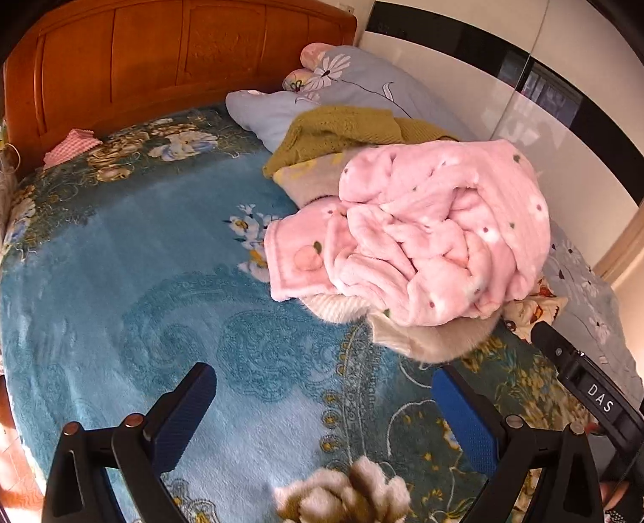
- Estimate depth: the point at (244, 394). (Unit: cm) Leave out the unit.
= 24.4
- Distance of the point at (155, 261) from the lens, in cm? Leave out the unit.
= 33.4
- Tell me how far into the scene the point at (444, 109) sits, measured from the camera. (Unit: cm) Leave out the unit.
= 73.4
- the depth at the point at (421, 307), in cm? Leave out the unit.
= 26.5
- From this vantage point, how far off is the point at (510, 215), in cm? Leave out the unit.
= 22.7
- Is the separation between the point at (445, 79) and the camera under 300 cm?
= yes
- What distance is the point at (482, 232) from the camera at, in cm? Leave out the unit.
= 26.1
